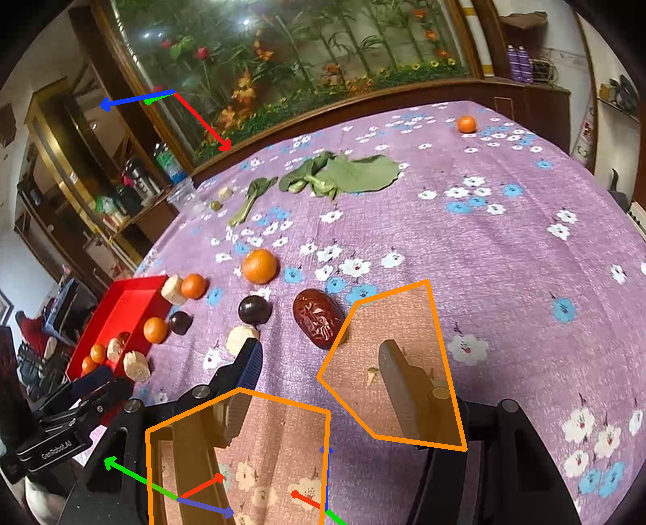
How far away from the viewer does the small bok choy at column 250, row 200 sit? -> 41.7 cm.
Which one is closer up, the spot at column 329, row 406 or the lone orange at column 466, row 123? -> The spot at column 329, row 406.
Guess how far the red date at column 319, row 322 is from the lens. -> 16.9 cm.
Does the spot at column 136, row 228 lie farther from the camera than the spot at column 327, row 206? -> Yes.
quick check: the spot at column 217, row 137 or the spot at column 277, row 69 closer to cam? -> The spot at column 277, row 69.
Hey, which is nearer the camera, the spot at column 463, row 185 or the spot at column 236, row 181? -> The spot at column 463, row 185.
